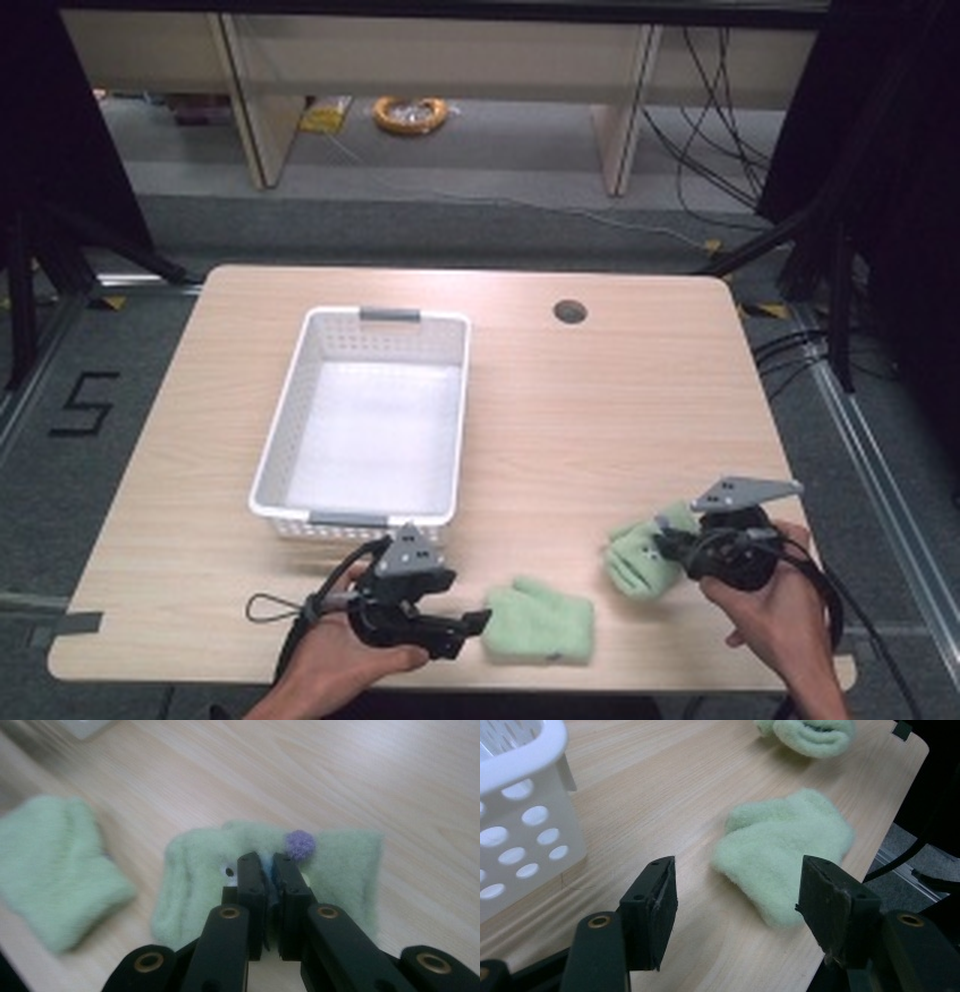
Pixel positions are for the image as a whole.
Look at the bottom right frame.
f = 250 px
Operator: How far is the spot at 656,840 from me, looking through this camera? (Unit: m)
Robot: It's roughly 0.164 metres from the lens.
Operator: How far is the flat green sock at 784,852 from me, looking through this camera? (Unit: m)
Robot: It's roughly 0.162 metres from the lens.
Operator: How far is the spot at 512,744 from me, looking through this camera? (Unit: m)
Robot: It's roughly 0.122 metres from the lens.
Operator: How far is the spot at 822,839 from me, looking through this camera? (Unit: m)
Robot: It's roughly 0.180 metres from the lens.
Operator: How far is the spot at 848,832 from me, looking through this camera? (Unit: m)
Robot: It's roughly 0.194 metres from the lens.
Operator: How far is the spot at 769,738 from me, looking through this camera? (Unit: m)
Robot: It's roughly 0.252 metres from the lens.
